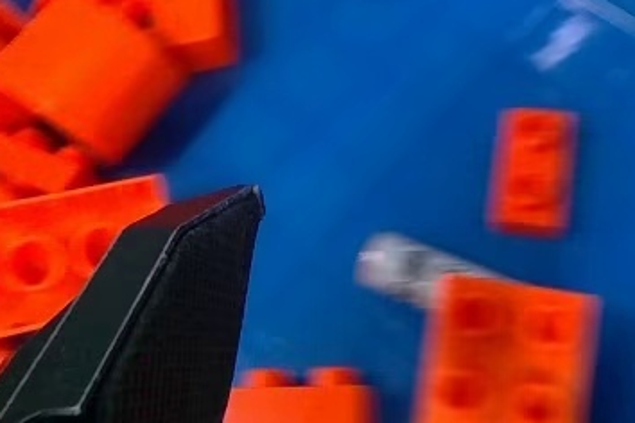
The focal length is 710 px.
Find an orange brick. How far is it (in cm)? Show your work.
Pixel: (530, 196)
Opposite edges: (493, 168), (572, 175)
Size in the image = √((572 - 493)² + (175 - 168)²) = 79 px
True size ≈ 1.9 cm
Depth = focal length × true size / size in the image = 710 × 1.9 / 79 = 17.1 cm
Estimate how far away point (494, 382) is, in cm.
13.9
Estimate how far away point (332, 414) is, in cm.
14.6
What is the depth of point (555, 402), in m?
0.136
